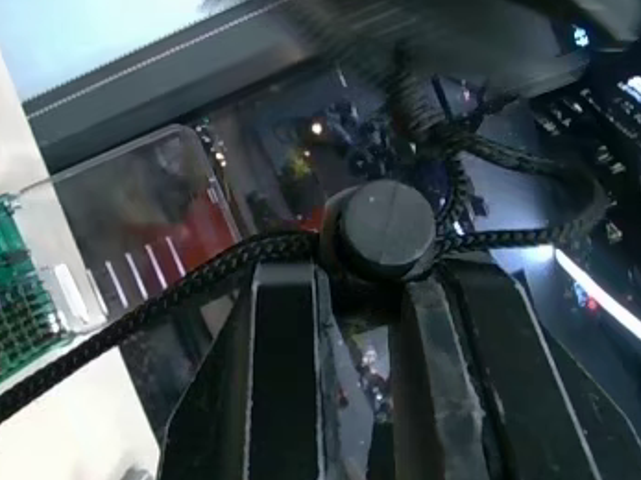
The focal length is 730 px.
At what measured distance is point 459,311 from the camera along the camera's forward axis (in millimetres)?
83

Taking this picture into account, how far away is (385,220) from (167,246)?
38.7 cm

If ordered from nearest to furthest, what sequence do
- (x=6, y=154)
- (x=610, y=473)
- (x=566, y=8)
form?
(x=610, y=473) < (x=566, y=8) < (x=6, y=154)

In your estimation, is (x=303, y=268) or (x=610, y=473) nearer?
(x=610, y=473)

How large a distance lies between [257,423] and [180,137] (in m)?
0.410

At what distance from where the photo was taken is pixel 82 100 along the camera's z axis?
0.721 m

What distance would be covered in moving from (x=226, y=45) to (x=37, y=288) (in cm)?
37.8

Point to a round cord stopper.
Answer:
(375, 231)

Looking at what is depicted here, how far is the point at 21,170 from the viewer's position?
1.738ft

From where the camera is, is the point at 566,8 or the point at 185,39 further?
the point at 185,39

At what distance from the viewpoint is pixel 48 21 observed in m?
0.729

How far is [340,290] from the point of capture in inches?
3.69

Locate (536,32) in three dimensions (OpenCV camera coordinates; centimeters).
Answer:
(2.7, -2.7, 9.2)

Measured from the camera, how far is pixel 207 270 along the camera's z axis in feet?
0.314

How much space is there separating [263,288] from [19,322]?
37.0cm

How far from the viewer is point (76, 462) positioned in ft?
1.507

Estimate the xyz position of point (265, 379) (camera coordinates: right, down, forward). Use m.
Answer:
(-0.005, 0.013, 0.070)

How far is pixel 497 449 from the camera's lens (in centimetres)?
6.6
